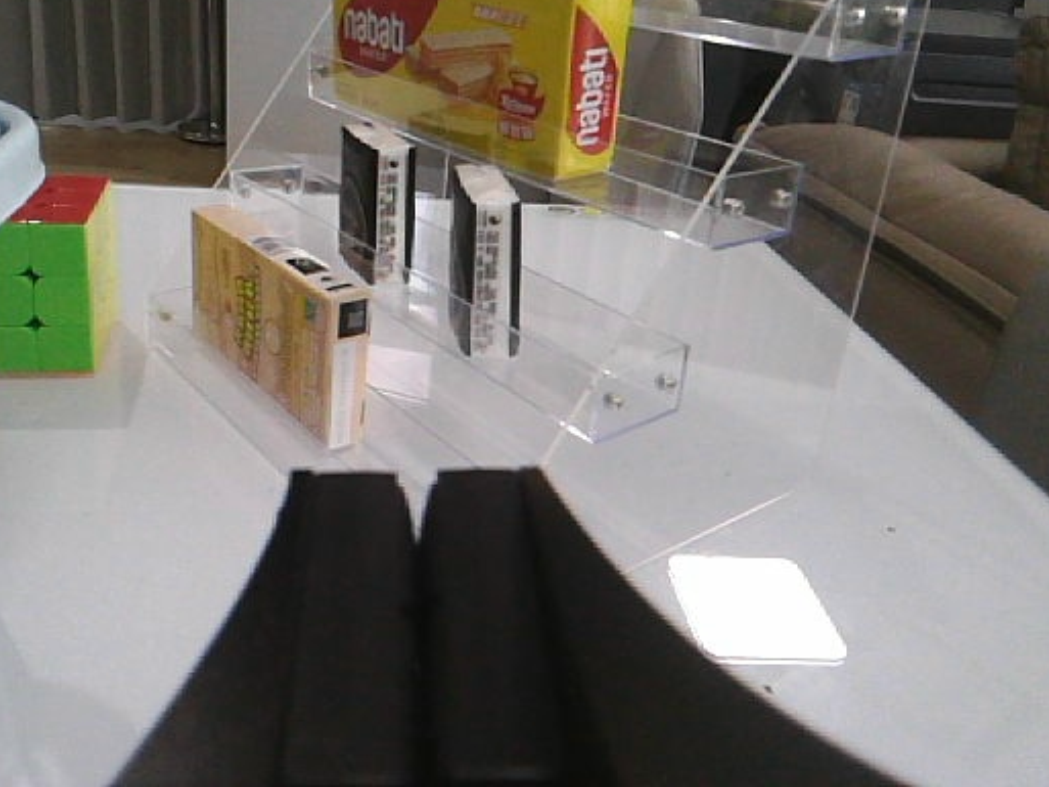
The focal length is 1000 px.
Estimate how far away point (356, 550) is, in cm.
9.7
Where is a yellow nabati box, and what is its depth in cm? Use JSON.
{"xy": [479, 52], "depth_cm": 49.6}
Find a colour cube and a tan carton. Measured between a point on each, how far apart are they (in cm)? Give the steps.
Colour cube: pixel (50, 276), depth ~ 54.5 cm
Tan carton: pixel (283, 319), depth ~ 51.4 cm
Gap across the image ~ 13.1 cm
Depth gap = 54.5 - 51.4 = 3.1 cm
Distance = sqrt(gap across the image**2 + depth gap**2) = sqrt(13.1**2 + 3.1**2) = 13.5 cm
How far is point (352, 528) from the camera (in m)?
0.10
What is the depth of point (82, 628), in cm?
38.5
